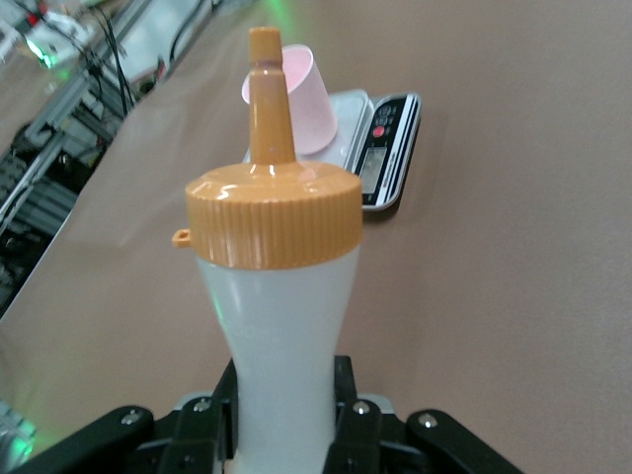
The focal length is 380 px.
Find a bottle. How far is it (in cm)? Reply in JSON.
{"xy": [275, 232], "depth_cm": 7.8}
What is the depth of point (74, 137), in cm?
133.5
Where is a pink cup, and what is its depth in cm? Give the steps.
Position in the image: (314, 125)
Edges: (302, 45), (318, 151)
Size in the image = √((318 - 302)² + (151 - 45)²) = 107 px
True size ≈ 9.9 cm
Distance from the camera = focal length · true size / size in the image = 380 · 9.9 / 107 = 35.2 cm
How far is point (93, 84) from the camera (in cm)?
132.6
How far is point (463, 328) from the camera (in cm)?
28.5
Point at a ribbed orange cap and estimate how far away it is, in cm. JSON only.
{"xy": [275, 211], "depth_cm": 7.6}
